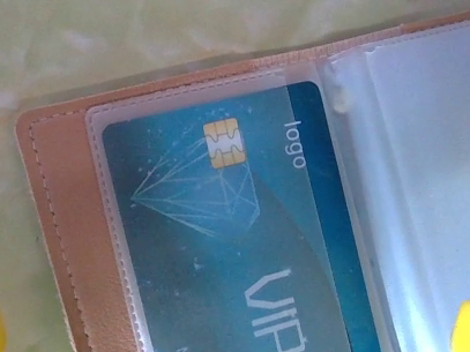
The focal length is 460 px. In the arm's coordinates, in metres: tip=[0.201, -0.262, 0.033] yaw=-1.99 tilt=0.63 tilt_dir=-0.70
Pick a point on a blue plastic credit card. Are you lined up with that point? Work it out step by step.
Blue plastic credit card: at (245, 268)
Going straight down, the gripper lands at: (216, 282)
Error right in the picture ≈ 0.006 m
Error up in the picture ≈ 0.003 m
Picture right, in the arm's axes = (cos(yaw), sin(yaw)) = (cos(-1.99), sin(-1.99)) = (-0.407, -0.913)
Picture up, in the arm's axes = (-sin(yaw), cos(yaw)) = (0.913, -0.407)
Move = error right * picture right + error up * picture up = 0.006 * (-0.407, -0.913) + 0.003 * (0.913, -0.407) = (0.000, -0.007) m
New position = tip + move = (0.201, -0.262) + (0.000, -0.007) = (0.201, -0.269) m
Distance to move = sqrt(0.000^2 + (-0.007)^2) = 0.007 m
Lined up (within 0.02 m)? 0.007 < 0.02, so yes
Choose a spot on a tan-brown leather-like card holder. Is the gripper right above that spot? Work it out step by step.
Tan-brown leather-like card holder: at (73, 223)
Going straight down, the gripper lands at: (216, 282)
Error right in the picture ≈ -0.033 m
Error up in the picture ≈ 0.014 m
Picture right, in the arm's axes = (cos(yaw), sin(yaw)) = (cos(-1.99), sin(-1.99)) = (-0.407, -0.913)
Picture up, in the arm's axes = (-sin(yaw), cos(yaw)) = (0.913, -0.407)
Move = error right * picture right + error up * picture up = -0.033 * (-0.407, -0.913) + 0.014 * (0.913, -0.407) = (0.026, 0.024) m
New position = tip + move = (0.201, -0.262) + (0.026, 0.024) = (0.227, -0.238) m
Distance to move = sqrt(0.026^2 + 0.024^2) = 0.035 m
Lined up (within 0.02 m)? 0.035 >= 0.02, so no
